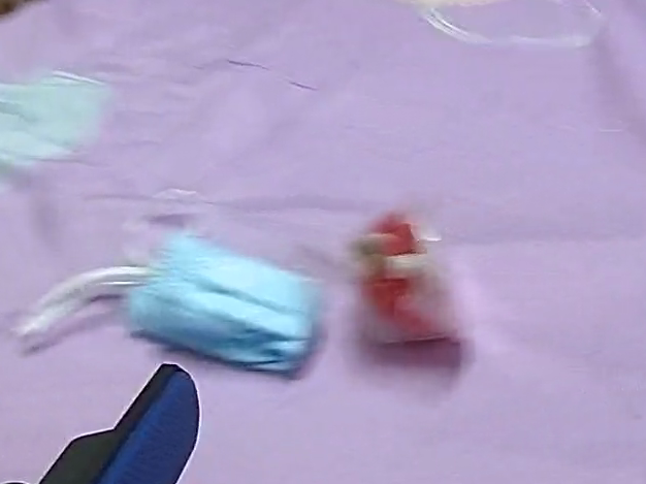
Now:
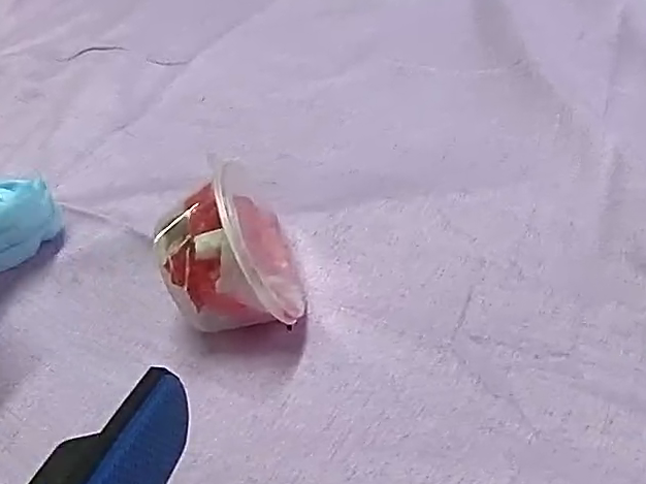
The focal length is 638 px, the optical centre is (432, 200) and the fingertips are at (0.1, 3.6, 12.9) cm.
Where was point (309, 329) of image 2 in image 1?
[472, 349]
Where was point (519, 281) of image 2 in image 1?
out of view
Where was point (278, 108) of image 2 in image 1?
[424, 144]
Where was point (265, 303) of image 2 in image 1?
[449, 322]
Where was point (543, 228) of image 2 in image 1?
out of view
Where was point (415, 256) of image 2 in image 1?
[563, 292]
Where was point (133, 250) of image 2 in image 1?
[298, 260]
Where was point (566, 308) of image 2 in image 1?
out of view
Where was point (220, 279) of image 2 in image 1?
[404, 297]
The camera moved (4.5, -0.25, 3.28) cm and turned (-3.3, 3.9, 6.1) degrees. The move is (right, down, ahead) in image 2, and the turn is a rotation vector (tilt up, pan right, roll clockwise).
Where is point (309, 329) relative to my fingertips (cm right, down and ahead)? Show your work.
Same point in image 1: (472, 349)
Lens distortion: small
With the camera's turn undone = (472, 349) rotated by (3.3, -3.9, -6.1) degrees = (442, 308)
Disparity in x = 442 - 309 = 133 px
Pixels from centre = 442 - 432 = 10 px
Depth = (focal length · move right - pixels from centre · move ahead) / disparity = (638 · 4.5 - 10 · 3.28) / 133 = (2871 - 32.8) / 133 = 2838.2 / 133 = 21.3 cm
Right of the camera ≈ -4.3 cm
Down from the camera ≈ 4.4 cm
Offset = (right, down, depth) - fingertips = (-4.3, 4.4, 21.3) - (0.1, 3.6, 12.9) = (-4.4, 0.8, 8.4) cm
Would closing now pinch that exact spot? no
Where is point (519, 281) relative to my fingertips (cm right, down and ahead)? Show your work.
Same point in image 1: out of view, so can't triangulate
Depth by eye ≈ 22.4 cm
Right of the camera = (x - centre x) · depth / focal length = (519 - 432) · 22.4 / 638 = 3.1 cm
Down from the camera = (y - centre y) · depth / focal length = (281 - 200) · 22.4 / 638 = 2.8 cm
Offset = (right, down, depth) - fingertips = (3.1, 2.8, 22.4) - (0.1, 3.6, 12.9) = (3.0, -0.8, 9.5) cm
Would closing now pinch that exact spot? no
